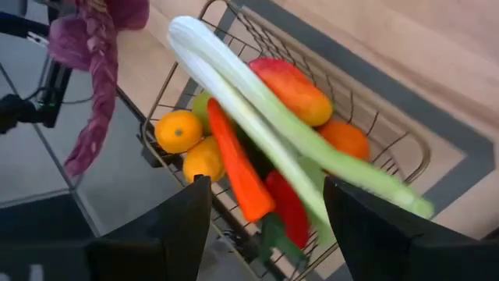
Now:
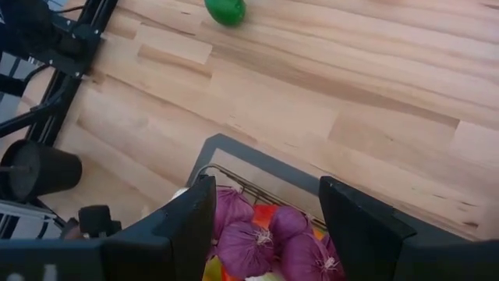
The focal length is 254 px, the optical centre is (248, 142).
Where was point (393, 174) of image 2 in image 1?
[441, 49]
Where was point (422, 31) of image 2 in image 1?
out of view
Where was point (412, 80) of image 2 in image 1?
out of view
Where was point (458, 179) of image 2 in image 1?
out of view
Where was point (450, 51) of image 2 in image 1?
out of view
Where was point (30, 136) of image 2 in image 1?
out of view
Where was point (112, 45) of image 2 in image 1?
out of view
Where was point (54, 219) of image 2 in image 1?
hidden
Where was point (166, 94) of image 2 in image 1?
out of view
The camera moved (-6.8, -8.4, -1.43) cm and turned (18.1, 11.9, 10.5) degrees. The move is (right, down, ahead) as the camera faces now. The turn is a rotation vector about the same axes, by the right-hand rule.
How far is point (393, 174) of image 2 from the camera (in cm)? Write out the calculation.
In image 1: (441, 49)
Lens distortion: small
Corrected for the turn = (441, 49) rotated by (-18.1, -11.9, -10.5) degrees = (349, 115)
Parallax in y = 115 − 174 = -59 px
Pixels from centre = 115 − 142 = -27 px
Depth = (focal length × move down − pixels from centre × move ahead) / parallax = (254 × (-8.4) − (-27) × (-1.43)) / (-59) = (-2133.6 − 38.61) / (-59) = -2172.21 / (-59) = 36.8 cm
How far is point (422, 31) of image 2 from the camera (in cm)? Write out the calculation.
In image 1: out of view, so can't triangulate
Estimated depth ≈ 37.6 cm
